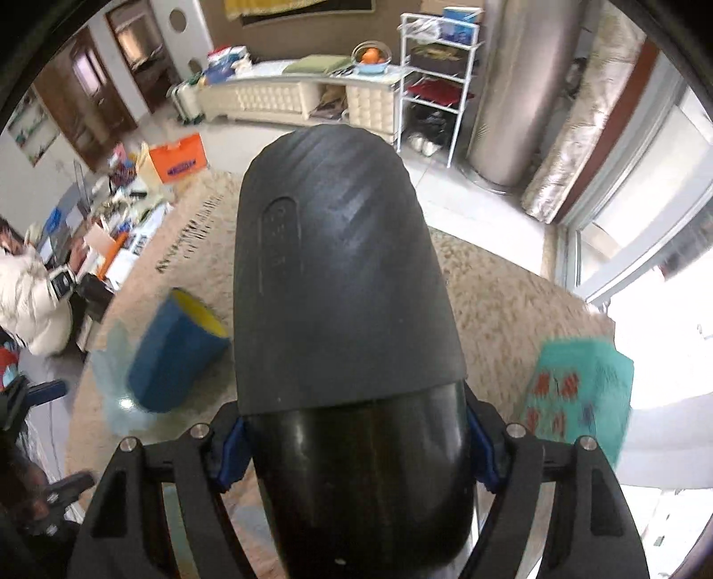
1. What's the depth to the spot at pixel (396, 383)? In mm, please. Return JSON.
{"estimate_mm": 72}
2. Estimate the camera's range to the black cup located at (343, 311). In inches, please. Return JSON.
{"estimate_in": 3}
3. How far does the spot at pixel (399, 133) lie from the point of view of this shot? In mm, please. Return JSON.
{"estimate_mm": 1380}
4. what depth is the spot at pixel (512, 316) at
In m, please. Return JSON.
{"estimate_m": 0.31}
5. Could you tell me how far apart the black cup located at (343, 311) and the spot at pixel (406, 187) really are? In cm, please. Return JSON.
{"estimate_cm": 6}
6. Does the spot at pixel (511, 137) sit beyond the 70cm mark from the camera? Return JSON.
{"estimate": true}
